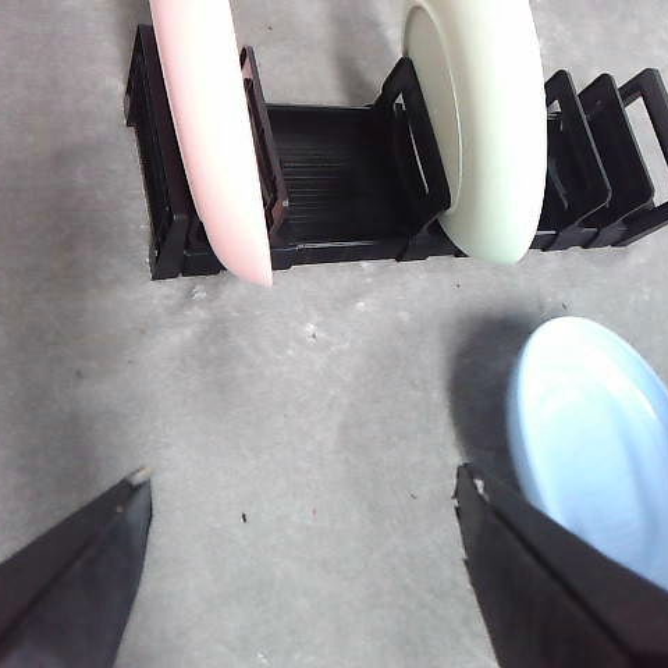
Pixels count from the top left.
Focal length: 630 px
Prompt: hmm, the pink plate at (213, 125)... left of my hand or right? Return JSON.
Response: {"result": "left"}

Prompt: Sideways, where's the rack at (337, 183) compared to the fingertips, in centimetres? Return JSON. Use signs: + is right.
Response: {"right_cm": 2.2}

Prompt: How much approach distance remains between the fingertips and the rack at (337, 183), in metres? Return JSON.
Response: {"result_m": 0.351}

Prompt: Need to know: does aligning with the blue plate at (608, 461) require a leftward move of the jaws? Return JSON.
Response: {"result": false}

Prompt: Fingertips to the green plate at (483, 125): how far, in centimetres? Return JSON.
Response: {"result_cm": 24.3}

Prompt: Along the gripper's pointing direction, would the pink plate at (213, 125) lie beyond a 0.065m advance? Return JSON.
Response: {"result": true}

